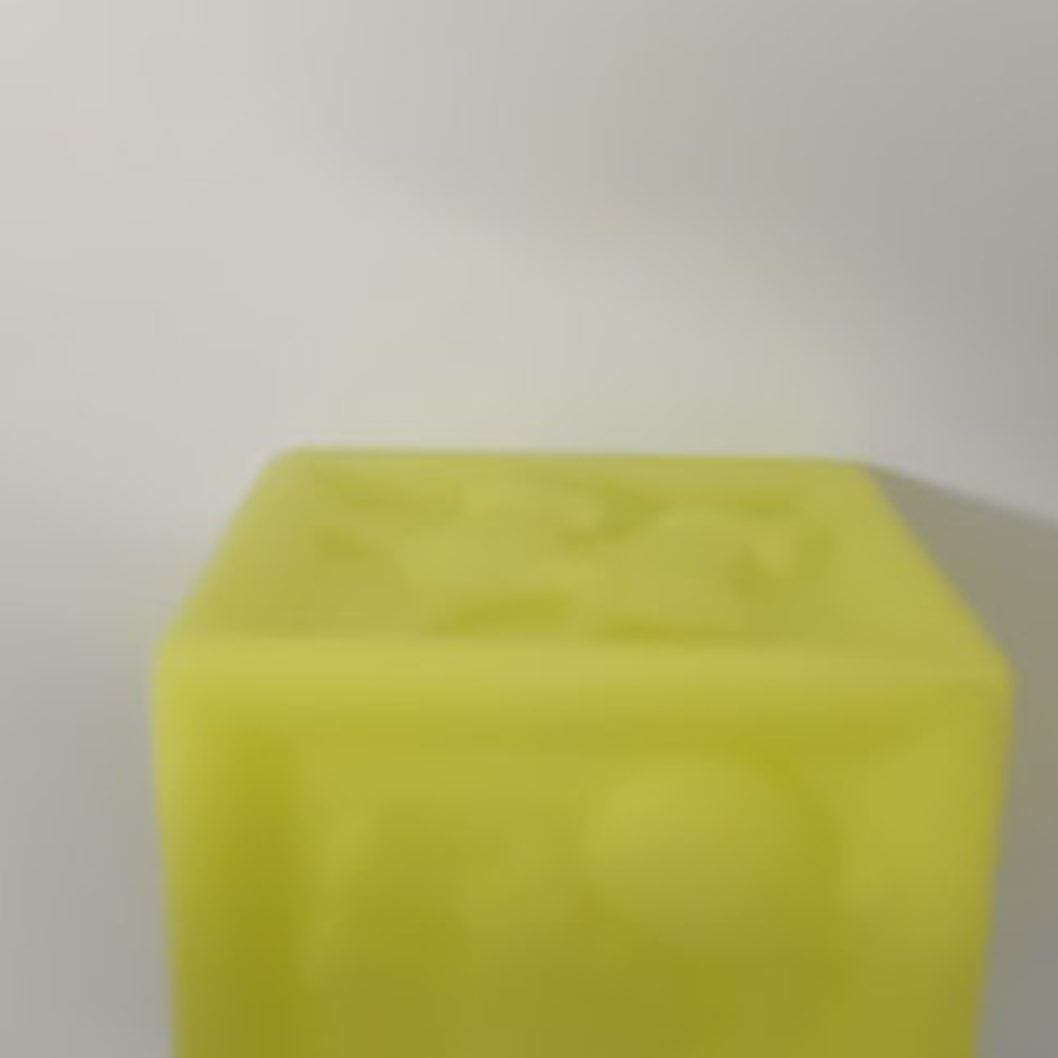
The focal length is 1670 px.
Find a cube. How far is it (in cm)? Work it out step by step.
Position in the image: (580, 775)
Opposite edges: (170, 912), (986, 912)
Apparent size = 986 - 170 = 816 px
Actual size ≈ 5.6 cm
Distance from the camera = focal length · actual size / apparent size = 1670 · 5.6 / 816 = 11.5 cm
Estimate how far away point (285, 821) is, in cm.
11.1
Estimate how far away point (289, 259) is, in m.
0.148
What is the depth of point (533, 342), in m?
0.149
